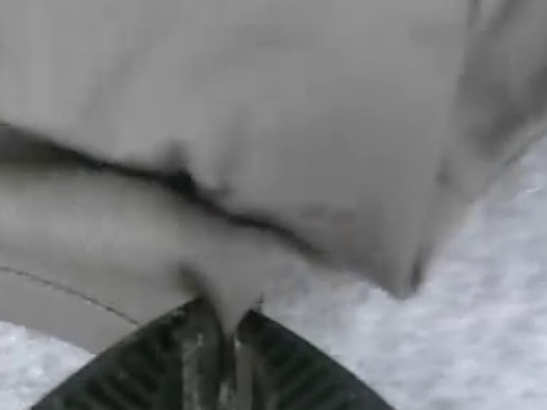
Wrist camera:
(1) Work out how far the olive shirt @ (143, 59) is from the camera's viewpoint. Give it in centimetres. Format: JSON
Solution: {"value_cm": 11.8}
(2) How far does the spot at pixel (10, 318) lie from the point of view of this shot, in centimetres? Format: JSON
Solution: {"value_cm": 14.6}
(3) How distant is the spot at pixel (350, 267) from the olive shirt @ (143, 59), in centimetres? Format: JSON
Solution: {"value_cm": 5.5}
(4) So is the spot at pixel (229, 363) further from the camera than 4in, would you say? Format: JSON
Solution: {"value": true}
